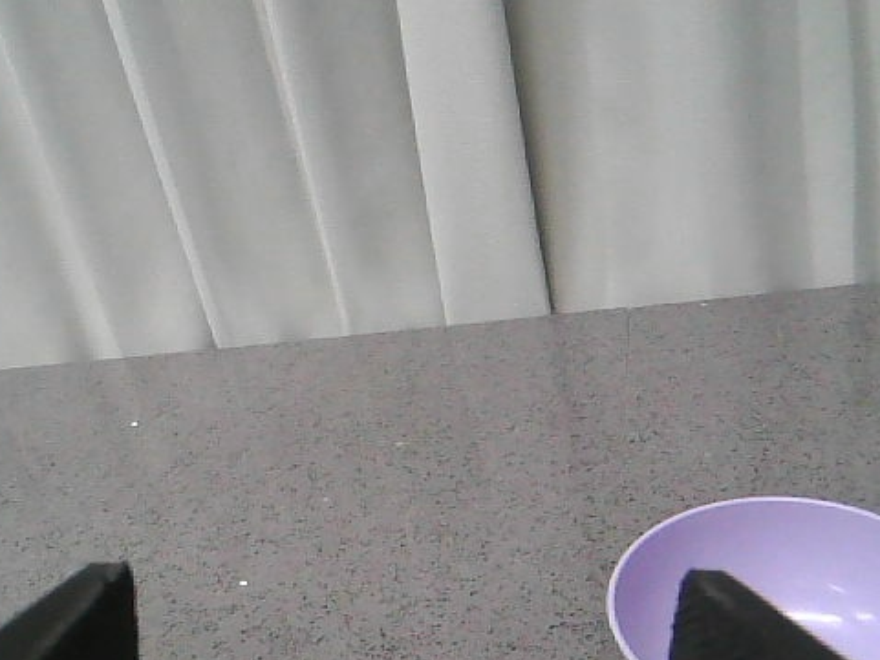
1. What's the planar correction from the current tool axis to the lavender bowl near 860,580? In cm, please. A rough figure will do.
20 cm right, 14 cm down
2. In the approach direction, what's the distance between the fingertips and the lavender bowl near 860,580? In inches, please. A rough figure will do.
9 in
